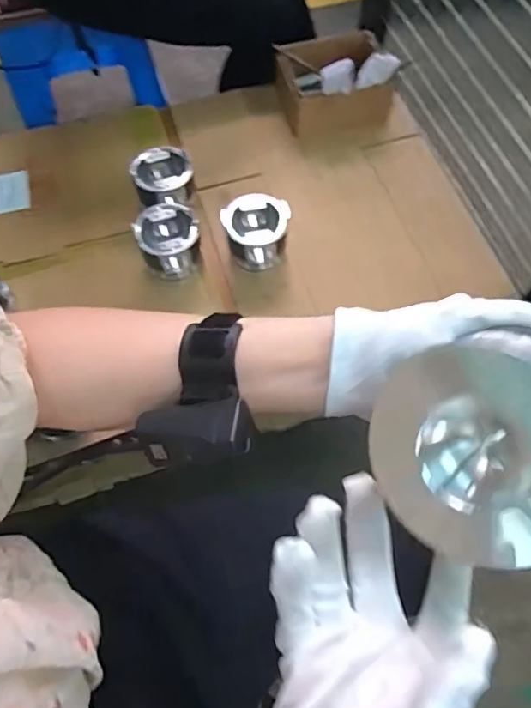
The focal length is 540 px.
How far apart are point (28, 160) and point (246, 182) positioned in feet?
1.32

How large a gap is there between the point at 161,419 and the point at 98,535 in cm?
21.1

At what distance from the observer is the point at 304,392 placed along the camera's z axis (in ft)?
1.07

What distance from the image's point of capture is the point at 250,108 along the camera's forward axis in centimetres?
105.5

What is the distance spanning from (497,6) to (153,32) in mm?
607

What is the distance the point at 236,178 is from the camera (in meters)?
1.00

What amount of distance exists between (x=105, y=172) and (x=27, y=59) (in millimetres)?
328

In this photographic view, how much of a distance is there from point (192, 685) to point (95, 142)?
90.8 cm

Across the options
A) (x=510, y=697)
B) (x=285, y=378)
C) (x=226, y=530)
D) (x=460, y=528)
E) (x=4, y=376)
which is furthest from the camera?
(x=510, y=697)

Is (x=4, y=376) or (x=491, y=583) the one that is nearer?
(x=4, y=376)

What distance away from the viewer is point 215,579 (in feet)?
1.58

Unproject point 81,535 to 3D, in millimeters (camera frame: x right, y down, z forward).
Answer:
(-156, 152, 473)

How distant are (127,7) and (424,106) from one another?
1.874 feet

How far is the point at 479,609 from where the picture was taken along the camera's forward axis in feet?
3.29

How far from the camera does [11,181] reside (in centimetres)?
98.4

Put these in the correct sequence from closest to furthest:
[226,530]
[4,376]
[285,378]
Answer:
[4,376]
[285,378]
[226,530]

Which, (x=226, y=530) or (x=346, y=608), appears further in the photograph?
(x=226, y=530)

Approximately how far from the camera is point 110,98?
151.0 cm

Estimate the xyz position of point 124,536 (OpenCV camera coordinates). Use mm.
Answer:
(-122, 156, 482)

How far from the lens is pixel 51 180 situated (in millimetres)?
989

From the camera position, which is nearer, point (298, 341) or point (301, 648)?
point (301, 648)

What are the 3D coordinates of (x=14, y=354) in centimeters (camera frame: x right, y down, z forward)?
(-13.7, -0.1, 30.0)

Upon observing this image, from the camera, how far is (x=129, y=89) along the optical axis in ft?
4.85
